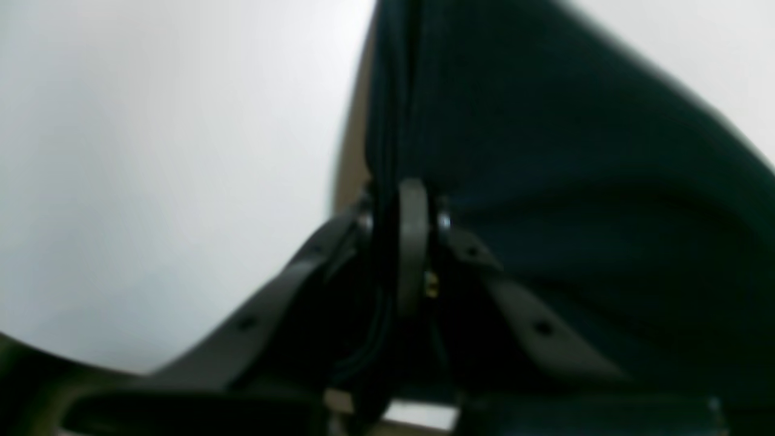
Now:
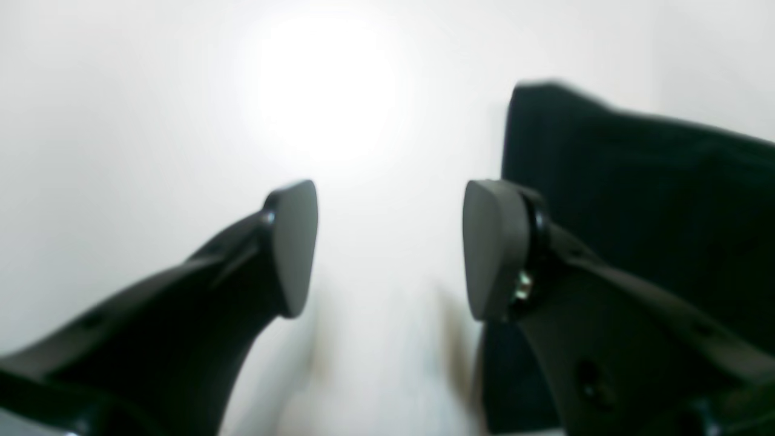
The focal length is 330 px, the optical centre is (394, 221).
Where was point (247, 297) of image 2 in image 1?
on the gripper
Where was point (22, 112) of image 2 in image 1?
out of view
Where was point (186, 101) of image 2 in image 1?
out of view
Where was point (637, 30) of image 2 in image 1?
out of view
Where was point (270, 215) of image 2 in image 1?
moved
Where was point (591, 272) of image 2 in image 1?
on the gripper
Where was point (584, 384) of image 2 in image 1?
on the gripper
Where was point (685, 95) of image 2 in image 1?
out of view
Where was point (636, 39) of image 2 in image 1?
out of view
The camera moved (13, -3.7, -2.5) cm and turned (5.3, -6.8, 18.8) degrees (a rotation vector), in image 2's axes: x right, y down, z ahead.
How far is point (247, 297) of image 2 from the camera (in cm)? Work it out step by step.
Same point in image 1: it moves with the camera, so can't triangulate
Estimated depth: about 7.8 cm
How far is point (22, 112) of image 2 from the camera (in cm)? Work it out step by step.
Same point in image 1: out of view, so can't triangulate
Estimated depth: about 17.1 cm
